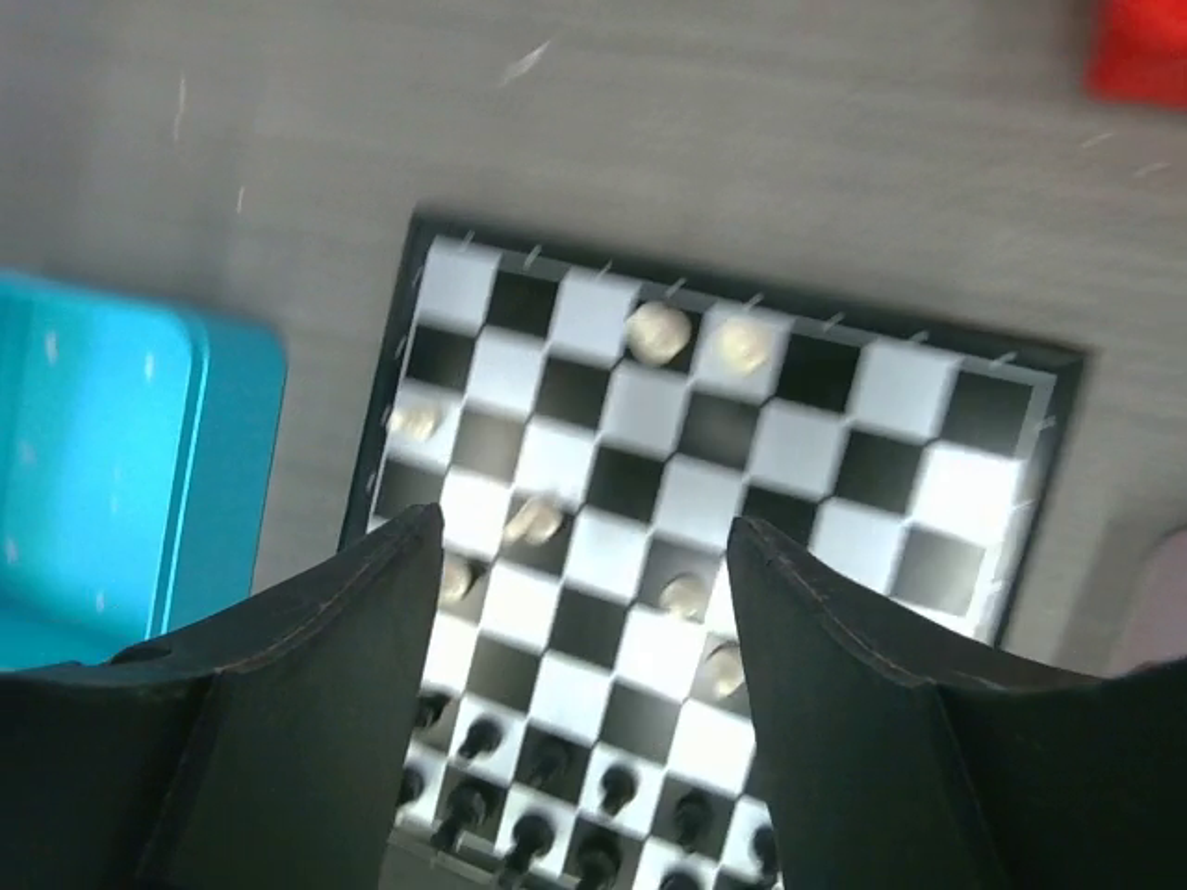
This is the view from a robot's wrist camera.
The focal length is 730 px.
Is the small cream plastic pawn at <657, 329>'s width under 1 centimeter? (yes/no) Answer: No
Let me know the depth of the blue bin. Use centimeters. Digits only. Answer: 38
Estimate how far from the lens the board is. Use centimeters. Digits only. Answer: 28
